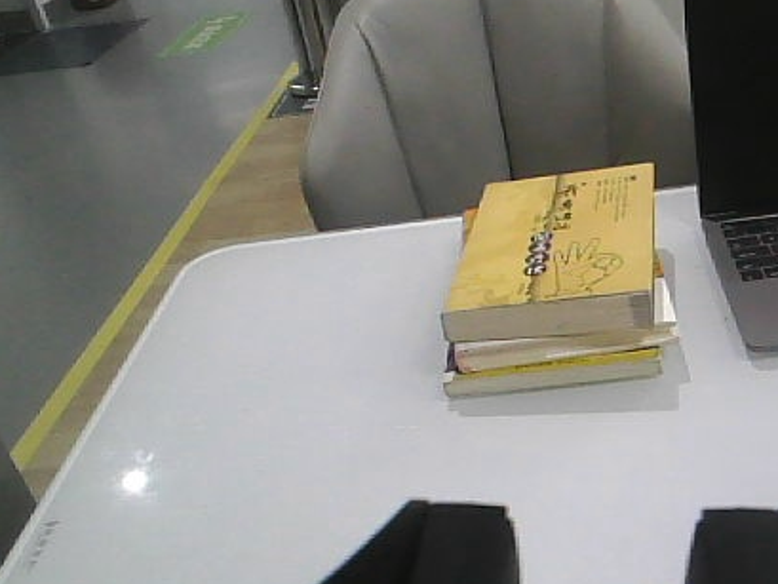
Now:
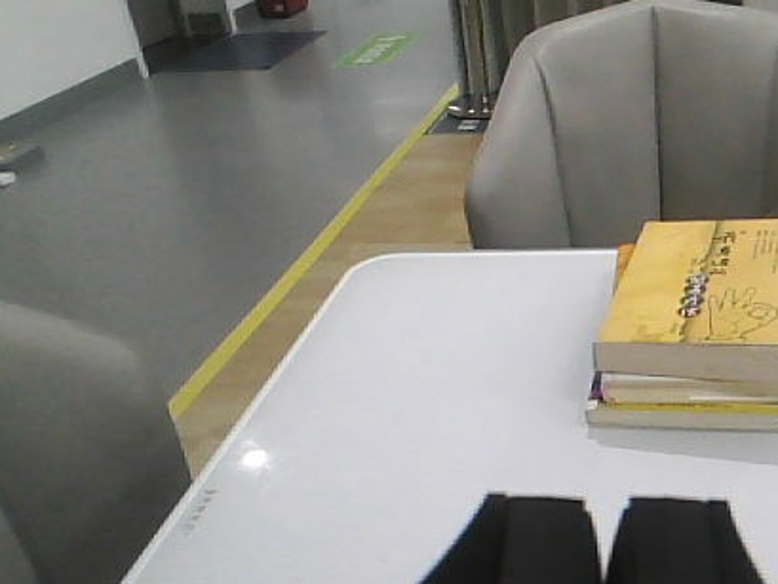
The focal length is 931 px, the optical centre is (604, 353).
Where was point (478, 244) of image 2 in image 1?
[323, 226]
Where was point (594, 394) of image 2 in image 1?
[450, 366]
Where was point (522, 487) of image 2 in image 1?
[384, 470]
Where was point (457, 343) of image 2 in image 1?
[305, 331]
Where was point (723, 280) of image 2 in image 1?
[567, 234]
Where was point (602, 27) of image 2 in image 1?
out of view
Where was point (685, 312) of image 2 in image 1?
[531, 271]
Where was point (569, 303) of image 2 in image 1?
[419, 276]
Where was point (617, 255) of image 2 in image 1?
[462, 222]
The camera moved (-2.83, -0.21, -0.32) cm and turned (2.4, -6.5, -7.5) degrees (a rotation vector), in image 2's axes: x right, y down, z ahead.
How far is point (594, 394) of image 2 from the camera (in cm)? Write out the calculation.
Match in image 1: (450, 366)
Lens distortion: small
Without the rotation = (450, 366) rotated by (-2.4, 6.5, 7.5) degrees = (554, 391)
Disparity in x = 554 - 594 = -40 px
Pixels from centre = 554 - 604 = -50 px
Depth = (focal length * move right - pixels from centre * move ahead) / disparity = (931 * (-2.83) - (-50) * (-0.32)) / (-40) = (-2634.73 - 16) / (-40) = -2650.73 / (-40) = 66.3 cm
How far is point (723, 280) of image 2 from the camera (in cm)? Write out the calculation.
Match in image 1: (567, 234)
Lens distortion: small
Without the rotation = (567, 234) rotated by (-2.4, 6.5, 7.5) degrees = (686, 276)
Disparity in x = 686 - 723 = -37 px
Pixels from centre = 686 - 604 = 82 px
Depth = (focal length * move right - pixels from centre * move ahead) / disparity = (931 * (-2.83) - 82 * (-0.32)) / (-37) = (-2634.73 - (-26.24)) / (-37) = -2608.49 / (-37) = 70.5 cm
